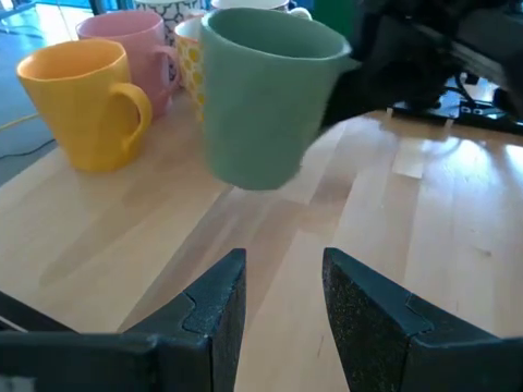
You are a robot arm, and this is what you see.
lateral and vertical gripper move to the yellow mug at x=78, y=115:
left 6.1 inches, up 0.8 inches
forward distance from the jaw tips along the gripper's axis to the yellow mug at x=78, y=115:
8.0 inches
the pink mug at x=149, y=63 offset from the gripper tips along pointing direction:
11.4 inches
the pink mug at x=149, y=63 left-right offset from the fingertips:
left 4.5 inches
